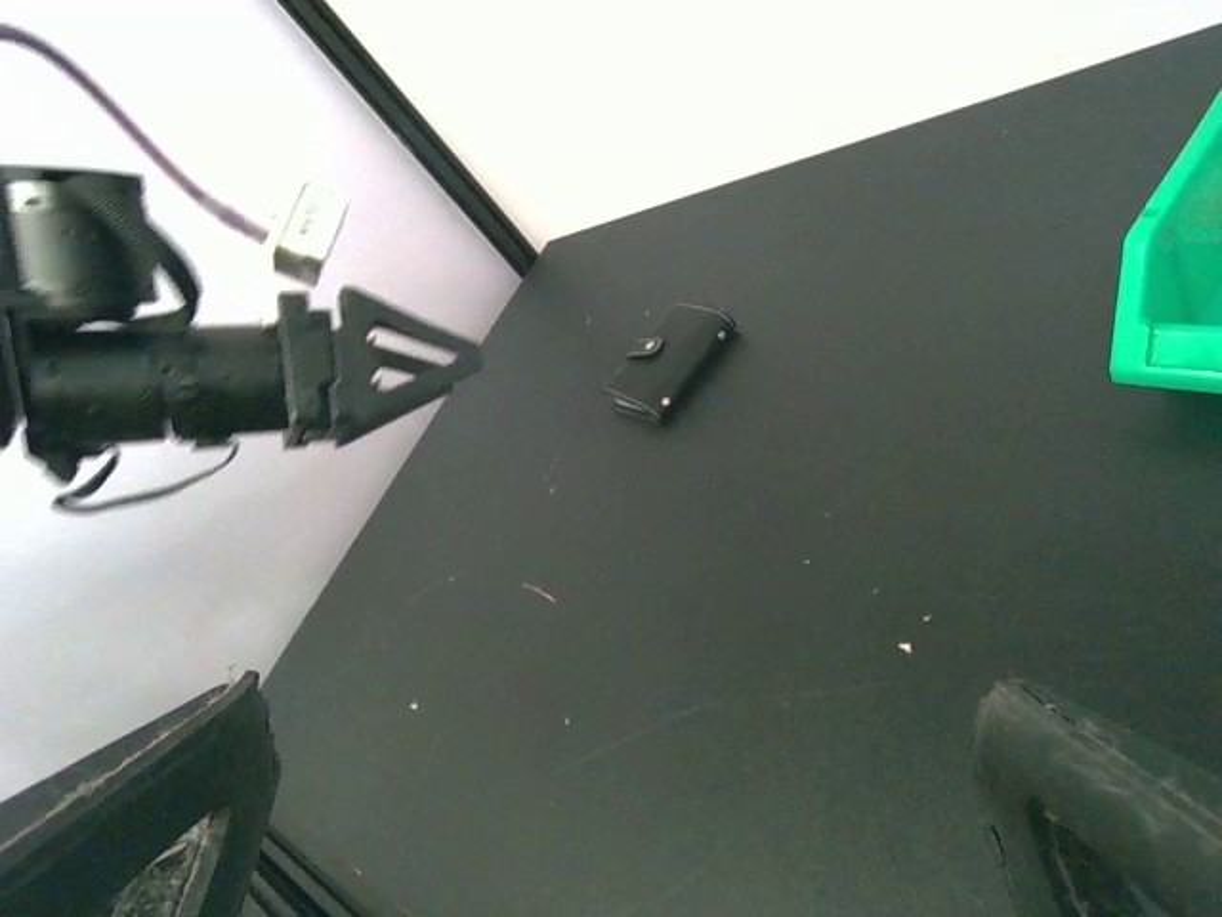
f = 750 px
In the real world, how long is the black card holder? A rough figure will do.
4in
